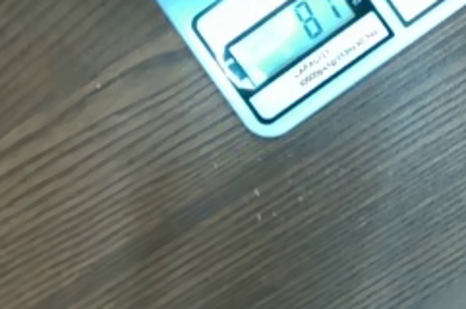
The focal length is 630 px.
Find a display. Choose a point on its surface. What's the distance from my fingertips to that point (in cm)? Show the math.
Where the fingertips would meet: pixel (271, 299), depth ≈ 9.5 cm
Display: pixel (320, 14), depth ≈ 26.7 cm
Forward = object depth - fingertip depth = 26.7 - 9.5 = 17.2 cm
Right of the fingertips ≈ 1.9 cm
Down from the fingertips ≈ -6.0 cm
Total distance = sqrt(forward^2 + right^2 + down^2) = sqrt(17.2^2 + 1.9^2 + (-6.0)^2) = 18.3 cm
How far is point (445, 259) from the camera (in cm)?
27.5
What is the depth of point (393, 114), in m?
0.280
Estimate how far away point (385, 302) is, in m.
0.276
